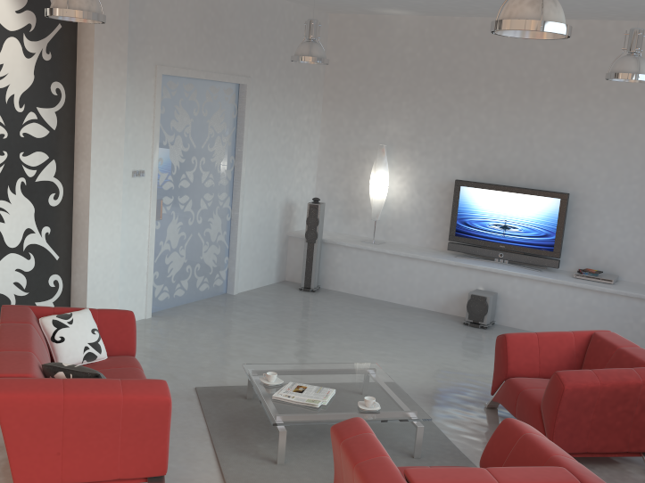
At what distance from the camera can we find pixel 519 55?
9.25 m

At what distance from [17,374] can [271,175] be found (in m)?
5.84

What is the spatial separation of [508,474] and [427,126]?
688cm

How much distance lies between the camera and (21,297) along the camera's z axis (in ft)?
22.1

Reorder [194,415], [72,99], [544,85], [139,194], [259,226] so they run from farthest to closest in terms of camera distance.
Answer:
1. [259,226]
2. [544,85]
3. [139,194]
4. [72,99]
5. [194,415]

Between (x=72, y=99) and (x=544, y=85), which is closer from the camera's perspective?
(x=72, y=99)

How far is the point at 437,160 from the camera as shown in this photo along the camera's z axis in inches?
389

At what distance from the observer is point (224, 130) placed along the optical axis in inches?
354

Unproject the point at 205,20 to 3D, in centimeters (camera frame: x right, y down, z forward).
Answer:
(-121, -229, 828)

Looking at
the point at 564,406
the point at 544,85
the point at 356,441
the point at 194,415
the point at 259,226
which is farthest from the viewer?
the point at 259,226

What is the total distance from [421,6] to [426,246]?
2941mm

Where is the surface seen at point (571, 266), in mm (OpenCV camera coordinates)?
(2912, 288, 9202)

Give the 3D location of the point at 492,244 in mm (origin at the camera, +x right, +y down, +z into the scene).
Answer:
(2031, 38, 9392)

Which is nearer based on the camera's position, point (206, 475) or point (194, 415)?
point (206, 475)

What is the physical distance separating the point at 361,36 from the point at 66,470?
734cm

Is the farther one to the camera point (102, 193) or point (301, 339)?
point (301, 339)

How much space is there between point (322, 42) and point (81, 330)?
6.05 m

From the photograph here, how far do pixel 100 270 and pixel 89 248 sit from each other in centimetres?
26

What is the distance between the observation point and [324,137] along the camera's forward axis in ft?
35.0

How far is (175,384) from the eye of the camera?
636 centimetres

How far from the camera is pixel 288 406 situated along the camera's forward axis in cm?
529

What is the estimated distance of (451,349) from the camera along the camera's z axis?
7936 millimetres

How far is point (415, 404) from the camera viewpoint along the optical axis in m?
5.53
